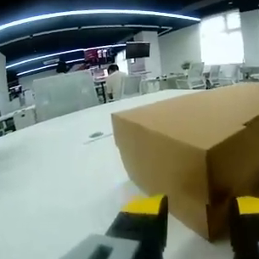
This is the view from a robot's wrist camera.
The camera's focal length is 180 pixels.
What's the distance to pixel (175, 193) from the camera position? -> 13.4 cm
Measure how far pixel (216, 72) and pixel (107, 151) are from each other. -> 439.6 cm
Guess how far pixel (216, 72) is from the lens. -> 389.5 cm
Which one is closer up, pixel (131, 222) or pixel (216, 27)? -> Pixel (131, 222)
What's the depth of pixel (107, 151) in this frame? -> 35.2 cm
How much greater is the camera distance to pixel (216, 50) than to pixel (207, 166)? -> 429.8 cm
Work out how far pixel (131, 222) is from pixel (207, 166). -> 5.2 cm
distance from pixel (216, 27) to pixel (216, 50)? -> 72.9 cm
